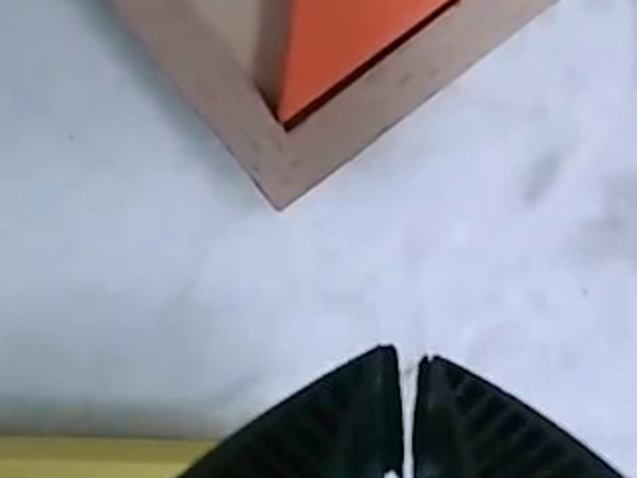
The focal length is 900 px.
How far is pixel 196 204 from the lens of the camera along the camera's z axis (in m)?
0.168

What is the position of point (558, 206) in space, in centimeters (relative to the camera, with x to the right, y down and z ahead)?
(4.4, -0.6, 16.2)

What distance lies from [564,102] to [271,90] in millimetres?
52

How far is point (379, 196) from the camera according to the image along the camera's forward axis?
0.165 m

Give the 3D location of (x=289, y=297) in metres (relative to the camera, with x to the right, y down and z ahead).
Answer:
(-0.005, 0.011, 0.170)

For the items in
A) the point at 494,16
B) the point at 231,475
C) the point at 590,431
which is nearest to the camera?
the point at 231,475

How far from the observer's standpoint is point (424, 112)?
0.161m

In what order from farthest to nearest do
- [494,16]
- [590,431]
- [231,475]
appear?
[590,431]
[494,16]
[231,475]

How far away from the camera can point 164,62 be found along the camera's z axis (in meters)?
0.160

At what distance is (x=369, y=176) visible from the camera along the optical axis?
6.46 inches

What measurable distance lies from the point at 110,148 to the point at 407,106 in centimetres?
5.3

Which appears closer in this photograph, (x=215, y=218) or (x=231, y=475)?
(x=231, y=475)

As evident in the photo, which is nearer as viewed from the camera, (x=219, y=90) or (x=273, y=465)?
(x=273, y=465)

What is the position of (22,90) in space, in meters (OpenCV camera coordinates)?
(-0.051, -0.026, 0.167)

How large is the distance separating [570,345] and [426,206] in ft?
0.127

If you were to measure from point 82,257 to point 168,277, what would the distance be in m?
0.015

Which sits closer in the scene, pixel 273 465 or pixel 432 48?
pixel 273 465

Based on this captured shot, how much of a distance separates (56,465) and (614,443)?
105 millimetres

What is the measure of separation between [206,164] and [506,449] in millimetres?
83

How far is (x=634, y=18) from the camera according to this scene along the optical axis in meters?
0.154

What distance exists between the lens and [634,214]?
0.527 feet

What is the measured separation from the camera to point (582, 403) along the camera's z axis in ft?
0.554

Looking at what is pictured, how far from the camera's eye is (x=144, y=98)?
16.6 cm
